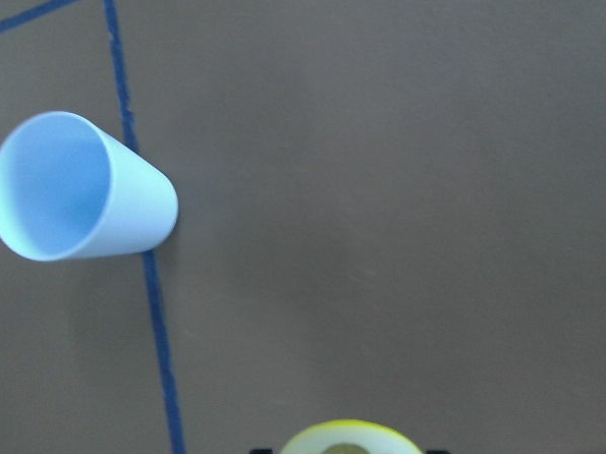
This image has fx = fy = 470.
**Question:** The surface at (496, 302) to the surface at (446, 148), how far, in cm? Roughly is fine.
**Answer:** I get 9 centimetres.

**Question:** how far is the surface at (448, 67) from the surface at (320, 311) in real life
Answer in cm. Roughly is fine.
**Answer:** About 17 centimetres apart.

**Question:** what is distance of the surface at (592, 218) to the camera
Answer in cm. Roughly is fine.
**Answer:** The depth is 25 centimetres.

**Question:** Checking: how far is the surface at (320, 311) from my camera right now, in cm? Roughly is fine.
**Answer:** Roughly 28 centimetres.

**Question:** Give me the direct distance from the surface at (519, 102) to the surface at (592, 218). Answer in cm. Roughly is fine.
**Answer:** Best guess: 8 centimetres.

